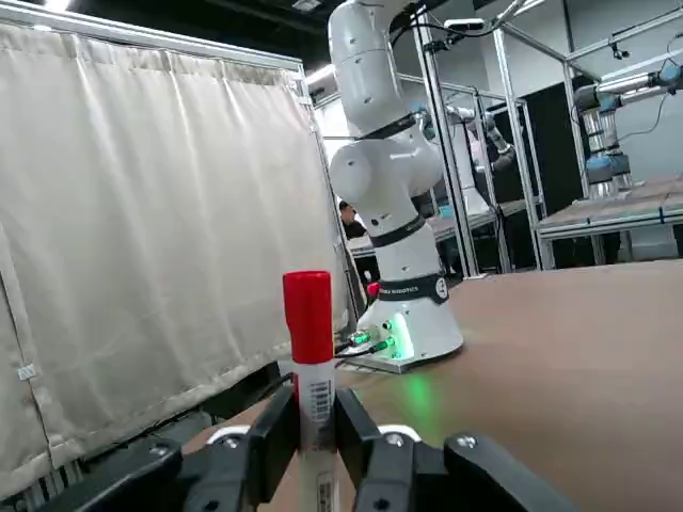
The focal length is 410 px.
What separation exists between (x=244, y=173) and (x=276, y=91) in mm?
405

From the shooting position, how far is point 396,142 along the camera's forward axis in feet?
2.199

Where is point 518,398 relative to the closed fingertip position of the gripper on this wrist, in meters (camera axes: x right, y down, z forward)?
(0.237, 0.129, 0.381)

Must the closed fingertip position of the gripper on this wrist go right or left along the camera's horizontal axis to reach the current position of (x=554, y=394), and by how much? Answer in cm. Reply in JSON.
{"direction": "right", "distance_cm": 28.0}

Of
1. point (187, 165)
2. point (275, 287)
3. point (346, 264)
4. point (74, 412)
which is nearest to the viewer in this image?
point (74, 412)

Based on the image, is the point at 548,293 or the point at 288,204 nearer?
the point at 548,293

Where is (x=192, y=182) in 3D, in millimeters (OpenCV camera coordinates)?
(-491, -245, 1346)

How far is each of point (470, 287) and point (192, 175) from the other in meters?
0.951

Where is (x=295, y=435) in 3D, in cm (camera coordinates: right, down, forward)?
(-1.7, 6.2, 14.4)

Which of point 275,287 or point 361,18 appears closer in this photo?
point 361,18

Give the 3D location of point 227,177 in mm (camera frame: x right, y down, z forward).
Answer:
(-403, -282, 1447)

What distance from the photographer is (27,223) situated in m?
1.004

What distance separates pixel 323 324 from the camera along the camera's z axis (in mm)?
137

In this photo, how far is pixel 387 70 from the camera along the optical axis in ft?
2.196

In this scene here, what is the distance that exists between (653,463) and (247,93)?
1563 mm

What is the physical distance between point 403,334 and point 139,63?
116.7 centimetres

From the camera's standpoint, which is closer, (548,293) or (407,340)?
(407,340)

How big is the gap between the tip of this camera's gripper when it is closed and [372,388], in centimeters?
53.7

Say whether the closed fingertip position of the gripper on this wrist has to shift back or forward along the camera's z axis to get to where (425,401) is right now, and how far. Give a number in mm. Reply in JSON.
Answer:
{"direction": "forward", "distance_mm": 427}

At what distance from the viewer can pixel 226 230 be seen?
55.72 inches

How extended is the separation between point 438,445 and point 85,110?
4.018 ft

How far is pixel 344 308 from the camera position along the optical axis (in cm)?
177.6

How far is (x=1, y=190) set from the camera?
976 mm

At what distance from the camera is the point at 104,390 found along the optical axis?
1084 mm

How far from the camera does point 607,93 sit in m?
2.306

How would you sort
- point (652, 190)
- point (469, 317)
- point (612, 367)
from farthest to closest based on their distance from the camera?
1. point (652, 190)
2. point (469, 317)
3. point (612, 367)

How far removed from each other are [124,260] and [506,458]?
1.250 meters
